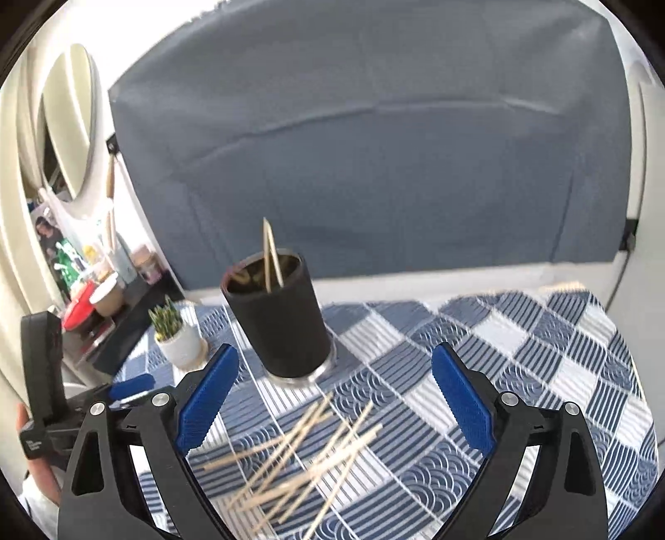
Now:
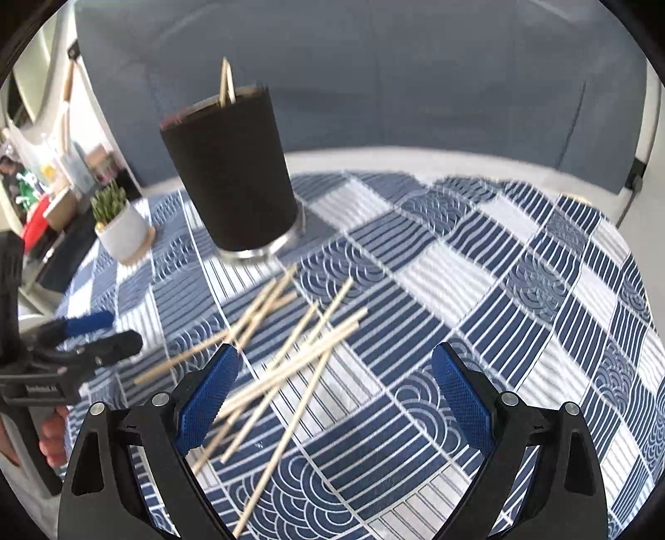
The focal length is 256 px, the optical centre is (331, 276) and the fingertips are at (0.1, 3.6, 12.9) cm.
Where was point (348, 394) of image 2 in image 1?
[369, 479]
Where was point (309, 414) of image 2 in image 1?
[342, 492]
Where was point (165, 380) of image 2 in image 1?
[231, 468]
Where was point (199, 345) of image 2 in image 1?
[259, 446]
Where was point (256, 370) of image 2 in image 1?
[305, 464]
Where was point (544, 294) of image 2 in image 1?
[523, 396]
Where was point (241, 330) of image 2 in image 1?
[293, 437]
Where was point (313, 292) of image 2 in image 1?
[344, 412]
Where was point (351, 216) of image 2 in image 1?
[371, 348]
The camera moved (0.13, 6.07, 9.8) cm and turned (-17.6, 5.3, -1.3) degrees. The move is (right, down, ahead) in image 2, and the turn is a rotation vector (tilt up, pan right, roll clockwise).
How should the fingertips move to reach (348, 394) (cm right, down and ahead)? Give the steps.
Same point in image 1: (369, 479)
Lens distortion: too large to triangulate
Estimated depth ≈ 17.2 cm
Right of the camera ≈ 1.3 cm
Down from the camera ≈ 8.5 cm
Offset = (right, down, depth) - fingertips = (1.3, 8.5, 17.2) - (0.1, 3.6, 12.9) = (1.2, 4.9, 4.3) cm
Is that point where the fingertips would close? no
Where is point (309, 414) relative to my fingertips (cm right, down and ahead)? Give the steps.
Same point in image 1: (342, 492)
Lens distortion: too large to triangulate
Estimated depth ≈ 16.6 cm
Right of the camera ≈ -1.6 cm
Down from the camera ≈ 10.0 cm
Offset = (right, down, depth) - fingertips = (-1.6, 10.0, 16.6) - (0.1, 3.6, 12.9) = (-1.7, 6.4, 3.7) cm
Is that point where the fingertips would close? no
